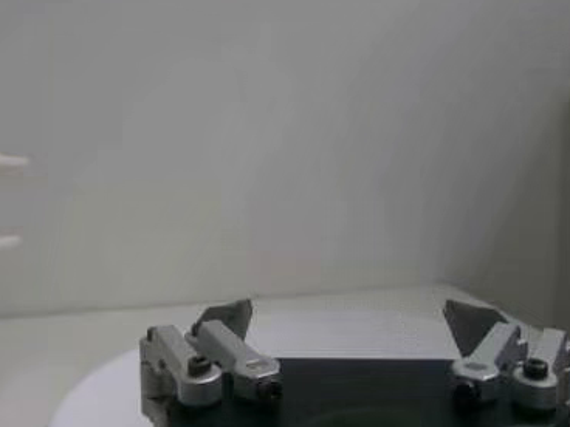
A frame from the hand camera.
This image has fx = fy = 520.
Tell me the distance between the camera and the spot at x=309, y=115. Answer in a sentence.
Answer: Measured from the camera, the spot at x=309, y=115 is 70.2 centimeters away.
How far are the spot at x=516, y=143 and the spot at x=556, y=73 from each other? Answer in a sentence.
Answer: The spot at x=556, y=73 lies at a distance from the spot at x=516, y=143 of about 12.4 centimeters.
How much distance separates the camera from the spot at x=67, y=237? Answer in a sentence.
Answer: From the lens, the spot at x=67, y=237 is about 68.3 centimeters away.
Estimate depth: the spot at x=556, y=73. Answer in a sentence.
Answer: The camera is separated from the spot at x=556, y=73 by 73.3 centimeters.
how far the spot at x=67, y=237 from the spot at x=89, y=232
Answer in a sentence.
Answer: The Euclidean distance from the spot at x=67, y=237 to the spot at x=89, y=232 measures 2.7 centimeters.
What depth does the camera see the spot at x=473, y=5 at? Answer in a sentence.
Answer: The depth of the spot at x=473, y=5 is 71.2 centimeters.
